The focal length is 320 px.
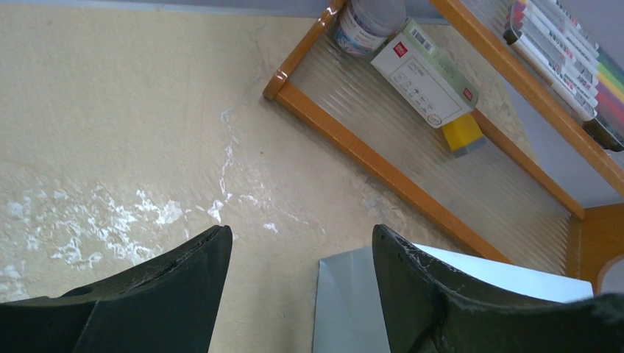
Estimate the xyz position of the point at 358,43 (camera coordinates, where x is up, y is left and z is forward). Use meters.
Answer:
(0.146, -0.046, 0.339)

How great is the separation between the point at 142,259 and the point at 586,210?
604 mm

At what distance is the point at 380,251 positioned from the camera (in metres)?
0.131

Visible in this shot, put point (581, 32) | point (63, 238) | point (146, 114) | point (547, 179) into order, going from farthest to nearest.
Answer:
point (547, 179) > point (581, 32) > point (146, 114) > point (63, 238)

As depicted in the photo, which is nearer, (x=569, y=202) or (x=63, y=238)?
(x=63, y=238)

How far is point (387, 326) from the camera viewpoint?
4.69 inches

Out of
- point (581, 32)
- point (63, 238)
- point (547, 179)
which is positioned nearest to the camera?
point (63, 238)

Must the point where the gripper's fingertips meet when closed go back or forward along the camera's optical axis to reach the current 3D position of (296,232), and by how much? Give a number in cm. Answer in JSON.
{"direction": "forward", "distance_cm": 13.8}

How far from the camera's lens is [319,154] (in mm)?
321

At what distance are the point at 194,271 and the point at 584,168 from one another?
573mm

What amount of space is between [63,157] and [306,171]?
19.0 centimetres

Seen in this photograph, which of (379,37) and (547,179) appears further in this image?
(547,179)

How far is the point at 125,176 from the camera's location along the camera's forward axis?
0.237 m

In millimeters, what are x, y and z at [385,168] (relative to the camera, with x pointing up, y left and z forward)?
(12, -71, 327)

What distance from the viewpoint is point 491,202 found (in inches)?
16.57

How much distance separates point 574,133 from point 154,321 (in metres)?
0.292

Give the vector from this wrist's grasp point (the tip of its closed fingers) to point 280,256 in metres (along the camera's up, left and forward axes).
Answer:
(-0.042, 0.023, 0.126)

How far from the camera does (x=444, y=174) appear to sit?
15.22 inches

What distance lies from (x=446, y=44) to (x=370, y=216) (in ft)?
1.012

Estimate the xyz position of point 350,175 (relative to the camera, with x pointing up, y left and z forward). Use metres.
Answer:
(0.005, -0.036, 0.331)

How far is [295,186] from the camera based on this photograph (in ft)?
0.978

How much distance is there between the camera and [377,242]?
13.6 centimetres

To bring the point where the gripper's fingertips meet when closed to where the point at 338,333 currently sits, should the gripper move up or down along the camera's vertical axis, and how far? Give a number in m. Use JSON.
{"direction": "down", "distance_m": 0.093}

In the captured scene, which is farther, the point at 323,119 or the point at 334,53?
the point at 334,53

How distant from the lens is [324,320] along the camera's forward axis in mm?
260

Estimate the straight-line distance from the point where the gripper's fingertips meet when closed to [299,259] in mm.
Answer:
140

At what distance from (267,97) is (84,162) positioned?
154 mm
